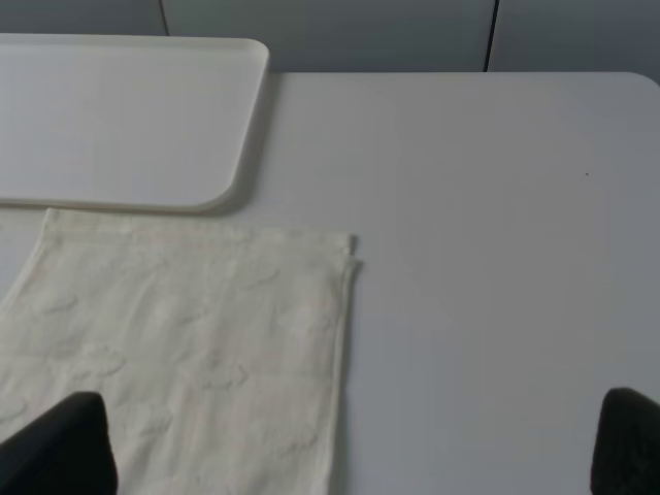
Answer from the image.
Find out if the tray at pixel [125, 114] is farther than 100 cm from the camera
Nope.
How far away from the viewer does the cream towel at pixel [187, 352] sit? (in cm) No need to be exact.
43 cm.
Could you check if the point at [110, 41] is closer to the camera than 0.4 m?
Nope.
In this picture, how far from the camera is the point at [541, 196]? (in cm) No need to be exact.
52 cm.
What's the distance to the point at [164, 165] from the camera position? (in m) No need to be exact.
0.56 m.
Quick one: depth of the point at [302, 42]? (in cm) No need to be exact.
70 cm.
